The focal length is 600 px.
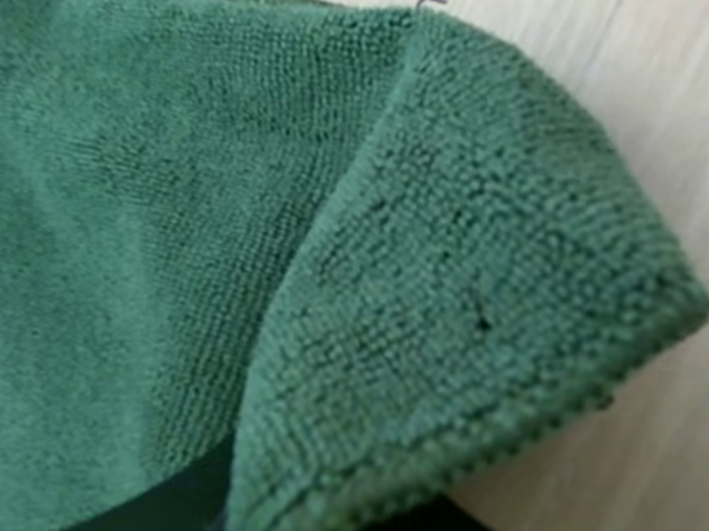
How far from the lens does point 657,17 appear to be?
109mm

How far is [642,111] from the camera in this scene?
0.109 metres

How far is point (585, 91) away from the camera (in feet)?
0.376

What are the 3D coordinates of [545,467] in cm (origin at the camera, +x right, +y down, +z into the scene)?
(3.7, 3.9, 11.3)

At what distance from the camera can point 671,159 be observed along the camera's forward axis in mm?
106

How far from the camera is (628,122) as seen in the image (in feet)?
0.361

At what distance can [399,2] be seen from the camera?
0.138 metres

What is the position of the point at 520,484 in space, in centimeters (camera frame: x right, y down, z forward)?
(3.2, 4.2, 11.4)

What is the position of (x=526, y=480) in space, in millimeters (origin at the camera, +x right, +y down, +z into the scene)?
(33, 42, 114)

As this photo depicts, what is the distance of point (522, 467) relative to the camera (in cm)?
11.5

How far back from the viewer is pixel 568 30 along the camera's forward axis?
117mm

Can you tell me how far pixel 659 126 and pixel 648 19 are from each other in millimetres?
22

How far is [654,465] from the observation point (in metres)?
0.103

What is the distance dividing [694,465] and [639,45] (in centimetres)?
7.8
